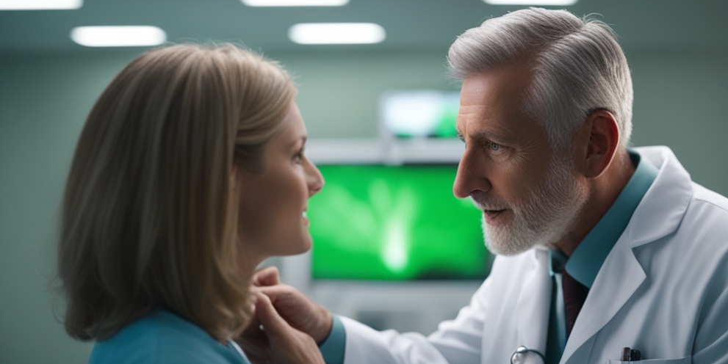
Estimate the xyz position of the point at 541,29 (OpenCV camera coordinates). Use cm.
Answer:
(34, -29, 123)

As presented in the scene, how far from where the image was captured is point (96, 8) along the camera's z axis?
94.2 inches

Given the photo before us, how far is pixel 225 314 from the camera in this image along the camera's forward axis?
82cm

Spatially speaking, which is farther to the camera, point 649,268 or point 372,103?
point 372,103

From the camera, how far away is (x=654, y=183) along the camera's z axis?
1226 mm

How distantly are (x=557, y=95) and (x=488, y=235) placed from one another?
0.32 metres

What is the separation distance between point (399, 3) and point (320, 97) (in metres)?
1.03

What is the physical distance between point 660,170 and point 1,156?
3.22 meters

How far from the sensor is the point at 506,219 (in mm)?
1271

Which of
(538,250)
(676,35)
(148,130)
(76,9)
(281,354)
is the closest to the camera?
(148,130)

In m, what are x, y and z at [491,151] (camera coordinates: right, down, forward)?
(0.25, -0.06, 1.24)

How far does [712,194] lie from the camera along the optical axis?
124 cm

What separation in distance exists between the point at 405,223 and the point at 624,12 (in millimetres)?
1199

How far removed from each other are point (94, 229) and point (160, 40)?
7.54ft

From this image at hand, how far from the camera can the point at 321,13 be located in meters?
2.50

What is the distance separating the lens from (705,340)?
1.06 m

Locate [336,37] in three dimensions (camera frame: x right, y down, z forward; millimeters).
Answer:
(-127, -658, 2918)

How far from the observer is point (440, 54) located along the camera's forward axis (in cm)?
322

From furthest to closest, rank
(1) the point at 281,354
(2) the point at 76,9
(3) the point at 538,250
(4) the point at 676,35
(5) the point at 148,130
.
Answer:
(4) the point at 676,35 → (2) the point at 76,9 → (3) the point at 538,250 → (1) the point at 281,354 → (5) the point at 148,130

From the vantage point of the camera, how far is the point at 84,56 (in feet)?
10.8

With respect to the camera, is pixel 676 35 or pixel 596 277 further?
pixel 676 35

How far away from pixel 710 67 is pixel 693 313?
2.57 metres

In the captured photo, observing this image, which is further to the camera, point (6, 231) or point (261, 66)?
point (6, 231)
